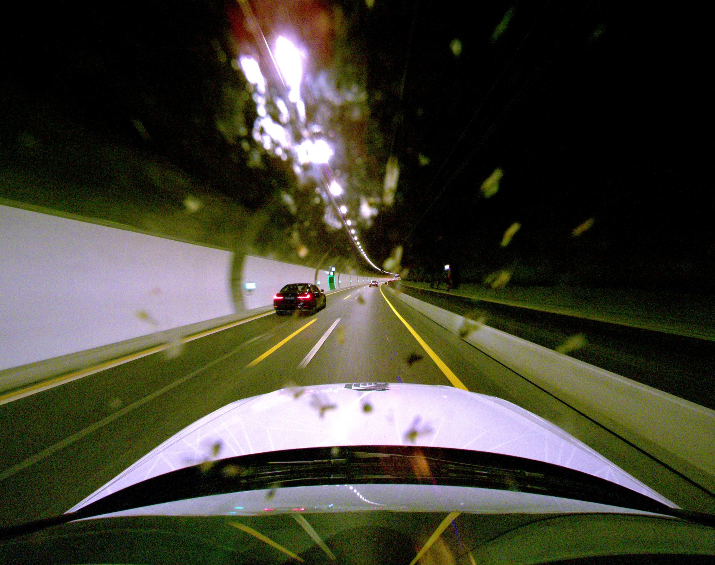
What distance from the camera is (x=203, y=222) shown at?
34.8ft

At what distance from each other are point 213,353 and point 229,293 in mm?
8399

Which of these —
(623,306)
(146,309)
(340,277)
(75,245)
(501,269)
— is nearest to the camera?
(75,245)

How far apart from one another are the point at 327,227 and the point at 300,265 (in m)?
4.42

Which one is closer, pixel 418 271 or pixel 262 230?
pixel 262 230

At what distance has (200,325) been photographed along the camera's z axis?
9712 millimetres

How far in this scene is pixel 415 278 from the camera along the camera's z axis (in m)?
67.7

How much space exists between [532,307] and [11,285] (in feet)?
58.5

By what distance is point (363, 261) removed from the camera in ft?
252

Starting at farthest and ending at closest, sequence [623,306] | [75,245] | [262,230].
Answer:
[262,230]
[623,306]
[75,245]

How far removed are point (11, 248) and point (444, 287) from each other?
35718 mm

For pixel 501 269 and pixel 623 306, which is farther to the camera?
pixel 501 269

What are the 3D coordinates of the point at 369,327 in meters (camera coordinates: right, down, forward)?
(0.38, 1.43, 8.78)

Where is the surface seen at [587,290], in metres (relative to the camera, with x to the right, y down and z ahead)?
(10.35, 0.34, 12.11)

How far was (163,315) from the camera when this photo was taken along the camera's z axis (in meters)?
9.21

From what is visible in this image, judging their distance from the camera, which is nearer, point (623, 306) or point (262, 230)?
point (623, 306)

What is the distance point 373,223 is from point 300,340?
26029mm

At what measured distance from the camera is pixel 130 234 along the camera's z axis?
7853 mm

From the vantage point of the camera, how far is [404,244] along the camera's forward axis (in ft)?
150

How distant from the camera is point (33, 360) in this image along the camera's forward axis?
18.3ft

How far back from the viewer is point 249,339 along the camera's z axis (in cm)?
731

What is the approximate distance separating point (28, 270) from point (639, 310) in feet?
56.6

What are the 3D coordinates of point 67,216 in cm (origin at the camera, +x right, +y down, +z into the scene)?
(-643, -145, 620)
